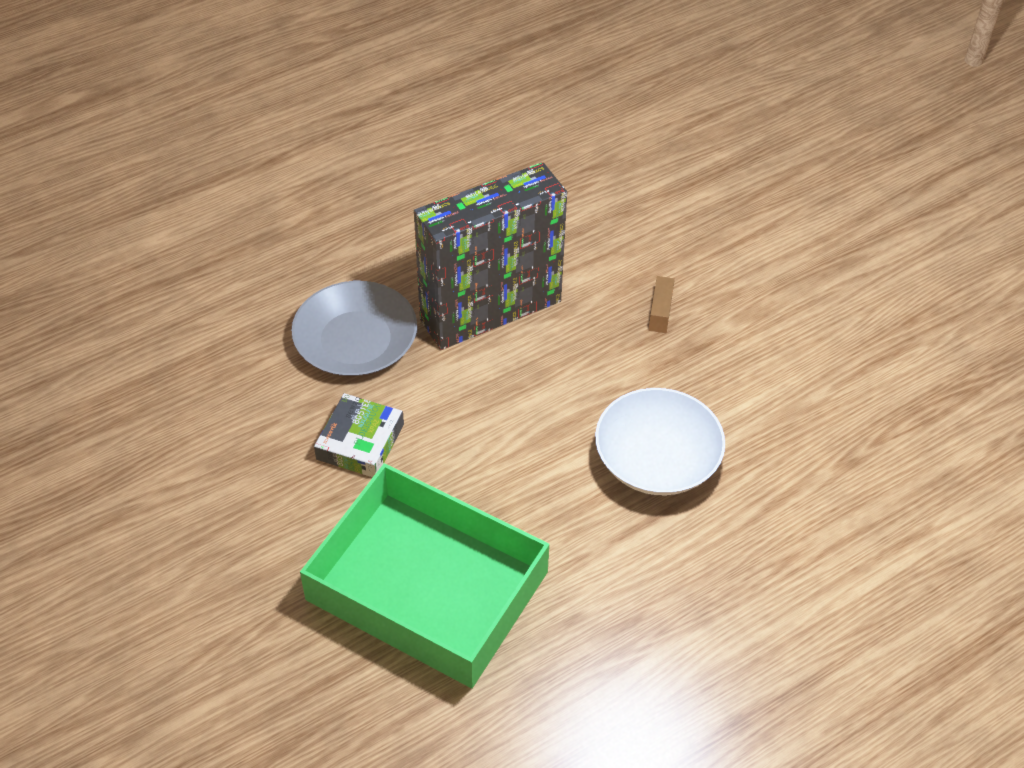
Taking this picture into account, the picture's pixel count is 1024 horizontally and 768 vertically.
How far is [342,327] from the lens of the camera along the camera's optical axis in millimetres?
1839

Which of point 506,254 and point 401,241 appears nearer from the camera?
point 506,254

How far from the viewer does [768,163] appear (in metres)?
2.044

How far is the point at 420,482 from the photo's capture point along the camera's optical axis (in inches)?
63.90

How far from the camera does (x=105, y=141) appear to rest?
2.057m

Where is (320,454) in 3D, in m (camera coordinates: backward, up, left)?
(-1.701, -0.083, 0.225)

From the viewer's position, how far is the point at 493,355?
1.818 m

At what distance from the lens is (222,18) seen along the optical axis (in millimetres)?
2234

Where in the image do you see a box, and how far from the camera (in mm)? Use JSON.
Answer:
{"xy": [490, 254], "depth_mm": 1734}

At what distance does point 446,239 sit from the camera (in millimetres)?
1674

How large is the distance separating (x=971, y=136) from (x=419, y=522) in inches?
40.13

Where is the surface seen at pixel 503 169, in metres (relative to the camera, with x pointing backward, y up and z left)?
(-2.030, 0.301, 0.012)

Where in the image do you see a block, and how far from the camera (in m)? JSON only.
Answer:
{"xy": [661, 304], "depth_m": 1.833}

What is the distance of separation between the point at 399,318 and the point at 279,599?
0.418m

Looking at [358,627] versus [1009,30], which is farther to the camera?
[1009,30]

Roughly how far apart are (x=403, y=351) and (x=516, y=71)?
0.586m

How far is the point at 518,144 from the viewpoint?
6.767ft

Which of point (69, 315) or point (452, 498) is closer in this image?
point (452, 498)

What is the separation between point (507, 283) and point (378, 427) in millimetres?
246
